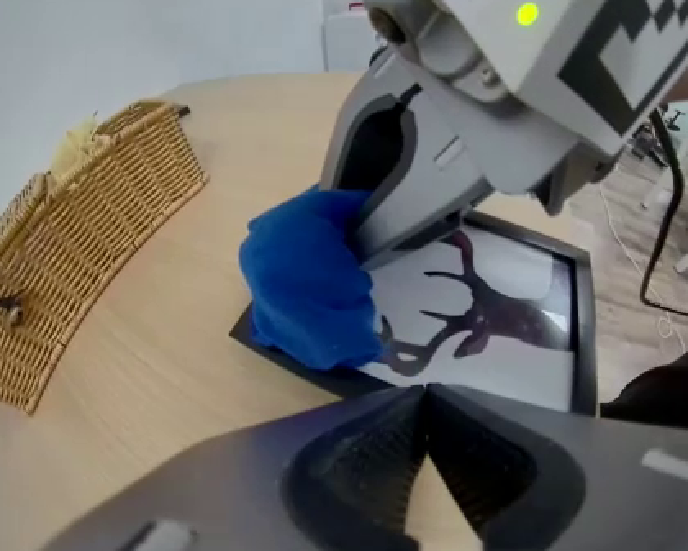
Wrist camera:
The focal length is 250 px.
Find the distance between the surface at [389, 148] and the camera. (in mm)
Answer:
about 127 mm
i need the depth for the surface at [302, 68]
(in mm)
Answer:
about 1039 mm
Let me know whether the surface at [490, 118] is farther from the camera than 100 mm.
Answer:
no
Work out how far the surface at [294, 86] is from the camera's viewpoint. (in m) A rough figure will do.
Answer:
about 0.41 m
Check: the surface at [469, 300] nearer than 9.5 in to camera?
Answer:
yes
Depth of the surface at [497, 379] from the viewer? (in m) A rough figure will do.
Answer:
about 0.11 m
